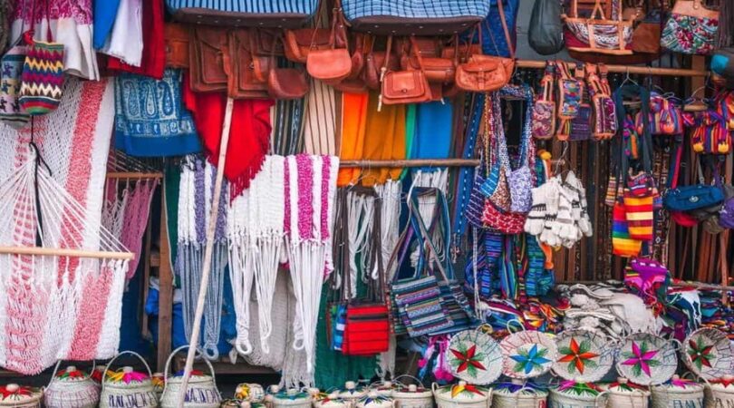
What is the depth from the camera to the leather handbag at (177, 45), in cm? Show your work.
Opposite edges: (176, 23), (176, 68)
True size across the view ≈ 24.6 cm
Size in the image = 68 − 23 = 45 px
Focal length ≈ 1050 px
Depth = focal length × true size ÷ size in the image = 1050 × 24.6 ÷ 45 = 574.0 cm
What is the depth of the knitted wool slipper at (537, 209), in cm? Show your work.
Opposite edges: (543, 184), (531, 235)
True size across the view ≈ 31.0 cm
Size in the image = √((543 − 531)² + (235 − 184)²) = 52 px
Depth = focal length × true size ÷ size in the image = 1050 × 31.0 ÷ 52 = 626.0 cm
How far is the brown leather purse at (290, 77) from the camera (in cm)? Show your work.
Opposite edges: (276, 38), (276, 99)
True size across the view ≈ 33.8 cm
Size in the image = 99 − 38 = 61 px
Depth = focal length × true size ÷ size in the image = 1050 × 33.8 ÷ 61 = 581.8 cm
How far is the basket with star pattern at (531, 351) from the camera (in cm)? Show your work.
Opposite edges: (502, 354), (556, 354)
True size across the view ≈ 30.2 cm
Size in the image = 556 − 502 = 54 px
Depth = focal length × true size ÷ size in the image = 1050 × 30.2 ÷ 54 = 587.2 cm
